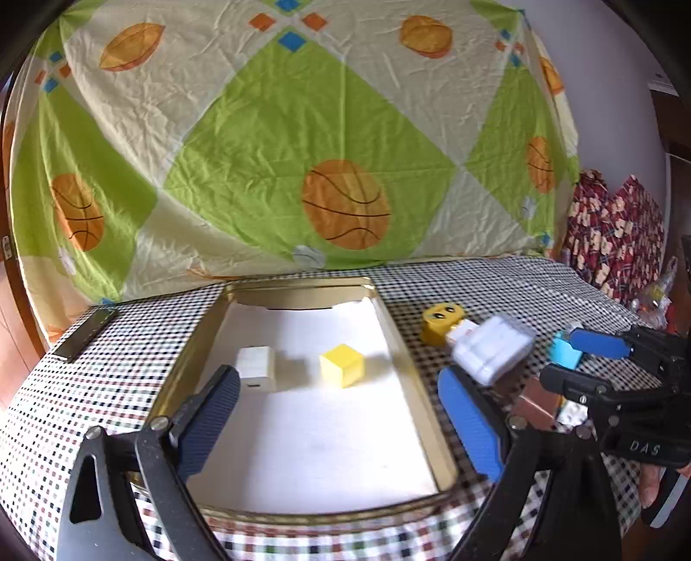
Give me the width of the yellow cube located at column 342, row 363, please. (Unit: cm) Don't use digits.
Answer:
four centimetres
Calculate the distance from the small white rectangular block located at column 257, row 367 to the shallow gold metal tray located at column 394, row 346. (Unit: cm) Don't use digits.
Answer:
thirteen centimetres
